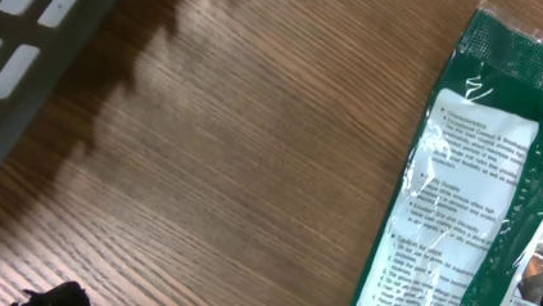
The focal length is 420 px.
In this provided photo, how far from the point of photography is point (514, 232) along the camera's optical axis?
7.60 inches

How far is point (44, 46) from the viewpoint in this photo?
188 millimetres

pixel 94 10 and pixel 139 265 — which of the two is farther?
pixel 139 265

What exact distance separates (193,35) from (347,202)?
119 mm

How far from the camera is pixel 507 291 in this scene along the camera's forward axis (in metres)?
0.197

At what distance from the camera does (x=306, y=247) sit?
22.2 cm

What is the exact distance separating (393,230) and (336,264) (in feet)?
0.122

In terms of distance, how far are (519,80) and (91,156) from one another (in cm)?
22.7

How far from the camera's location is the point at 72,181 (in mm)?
237

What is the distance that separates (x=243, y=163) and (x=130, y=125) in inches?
2.49

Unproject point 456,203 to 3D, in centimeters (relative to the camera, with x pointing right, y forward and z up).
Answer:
(9.1, 19.6, -2.5)

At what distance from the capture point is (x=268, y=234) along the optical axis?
22.4cm

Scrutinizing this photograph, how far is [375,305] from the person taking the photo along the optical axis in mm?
202

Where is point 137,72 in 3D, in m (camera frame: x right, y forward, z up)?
(-0.069, 0.230, 0.042)

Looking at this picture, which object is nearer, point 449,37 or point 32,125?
point 449,37

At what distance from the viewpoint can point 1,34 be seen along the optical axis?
160mm

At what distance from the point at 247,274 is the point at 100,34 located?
5.84 inches

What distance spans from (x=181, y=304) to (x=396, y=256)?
118 millimetres

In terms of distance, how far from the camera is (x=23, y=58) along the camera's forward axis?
183 mm

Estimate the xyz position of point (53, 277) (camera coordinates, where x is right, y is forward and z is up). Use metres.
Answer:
(-0.117, 0.241, -0.067)

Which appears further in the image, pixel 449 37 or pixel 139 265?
pixel 139 265
